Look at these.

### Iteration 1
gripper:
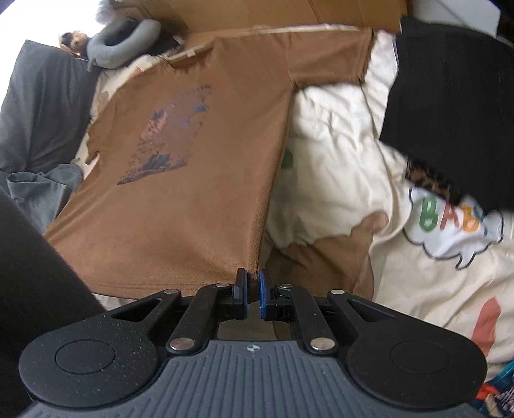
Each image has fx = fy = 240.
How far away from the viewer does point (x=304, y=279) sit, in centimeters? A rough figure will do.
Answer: Approximately 32cm.
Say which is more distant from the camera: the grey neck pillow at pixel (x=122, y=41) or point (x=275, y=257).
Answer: The grey neck pillow at pixel (x=122, y=41).

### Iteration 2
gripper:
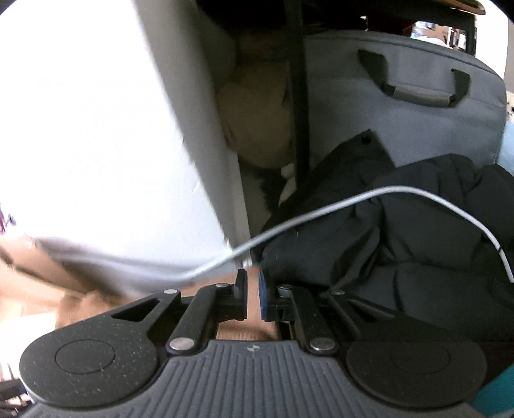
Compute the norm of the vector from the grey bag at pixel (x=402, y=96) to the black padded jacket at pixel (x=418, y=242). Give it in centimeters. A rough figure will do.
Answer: Approximately 20cm.
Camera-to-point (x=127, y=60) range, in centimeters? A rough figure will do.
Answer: Approximately 10cm.
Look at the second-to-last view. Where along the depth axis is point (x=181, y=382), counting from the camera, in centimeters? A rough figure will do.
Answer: Approximately 4cm.
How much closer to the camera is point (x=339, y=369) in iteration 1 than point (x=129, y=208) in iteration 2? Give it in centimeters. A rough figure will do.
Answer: 14cm.
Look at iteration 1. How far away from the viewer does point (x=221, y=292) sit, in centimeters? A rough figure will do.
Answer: Approximately 9cm.
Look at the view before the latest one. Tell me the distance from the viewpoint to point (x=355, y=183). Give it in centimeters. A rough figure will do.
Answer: Approximately 32cm.
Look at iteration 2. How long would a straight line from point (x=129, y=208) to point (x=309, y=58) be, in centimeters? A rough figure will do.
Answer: Approximately 29cm.
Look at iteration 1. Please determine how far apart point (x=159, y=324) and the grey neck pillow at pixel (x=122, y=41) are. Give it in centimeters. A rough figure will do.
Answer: Approximately 93cm.
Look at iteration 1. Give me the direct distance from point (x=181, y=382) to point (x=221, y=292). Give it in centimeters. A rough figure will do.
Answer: Approximately 5cm.
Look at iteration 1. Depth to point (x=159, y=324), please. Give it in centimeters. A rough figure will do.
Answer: Approximately 7cm.
